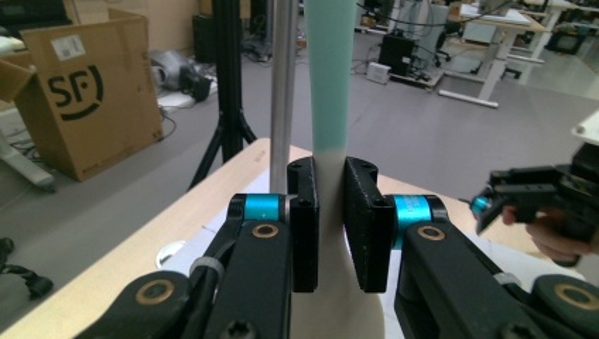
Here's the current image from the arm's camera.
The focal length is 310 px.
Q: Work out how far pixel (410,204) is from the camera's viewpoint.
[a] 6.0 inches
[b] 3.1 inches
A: [b] 3.1 inches
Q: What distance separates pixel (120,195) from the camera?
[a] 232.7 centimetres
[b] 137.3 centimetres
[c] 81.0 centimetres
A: [b] 137.3 centimetres
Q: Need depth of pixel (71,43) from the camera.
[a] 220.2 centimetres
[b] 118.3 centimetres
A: [b] 118.3 centimetres
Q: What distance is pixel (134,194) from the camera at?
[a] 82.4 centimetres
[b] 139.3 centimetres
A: [b] 139.3 centimetres
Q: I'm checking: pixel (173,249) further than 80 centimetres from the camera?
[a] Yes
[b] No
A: [b] No
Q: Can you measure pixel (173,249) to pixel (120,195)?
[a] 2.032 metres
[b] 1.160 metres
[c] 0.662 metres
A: [b] 1.160 metres
